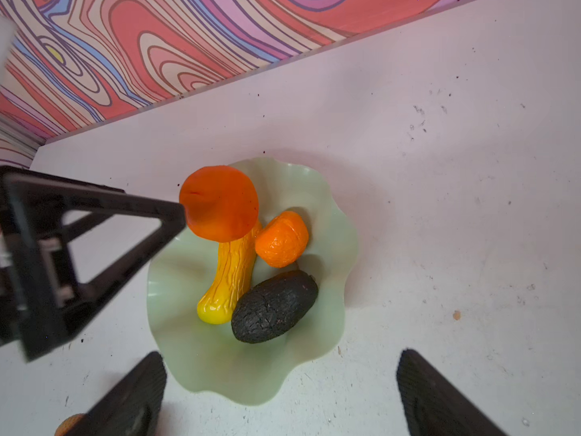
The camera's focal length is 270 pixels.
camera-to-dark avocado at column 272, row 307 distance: 26 cm
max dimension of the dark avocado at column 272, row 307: 9 cm
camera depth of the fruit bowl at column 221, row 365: 26 cm
